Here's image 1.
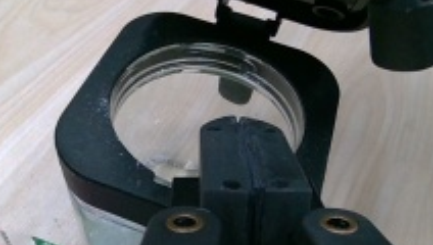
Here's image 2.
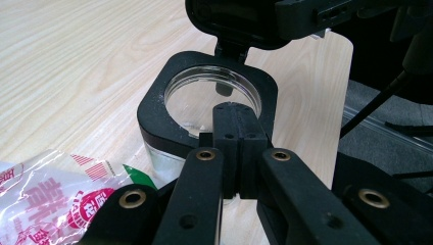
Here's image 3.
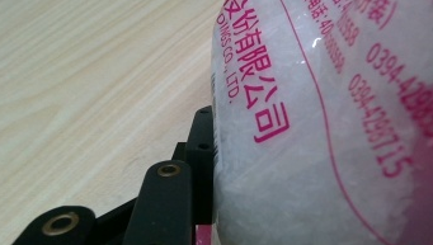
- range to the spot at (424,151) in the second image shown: 103.3 cm
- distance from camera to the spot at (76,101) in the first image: 12.6 cm
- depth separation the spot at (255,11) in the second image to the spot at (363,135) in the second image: 92.4 cm
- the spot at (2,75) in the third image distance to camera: 17.2 cm
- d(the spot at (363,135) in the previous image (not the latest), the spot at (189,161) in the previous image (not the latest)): 121.4 cm
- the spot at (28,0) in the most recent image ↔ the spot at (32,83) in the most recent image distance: 8.3 cm
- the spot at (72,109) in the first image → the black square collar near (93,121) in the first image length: 0.8 cm
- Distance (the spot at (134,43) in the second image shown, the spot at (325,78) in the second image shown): 24.9 cm
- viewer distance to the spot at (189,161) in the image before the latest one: 7.2 cm
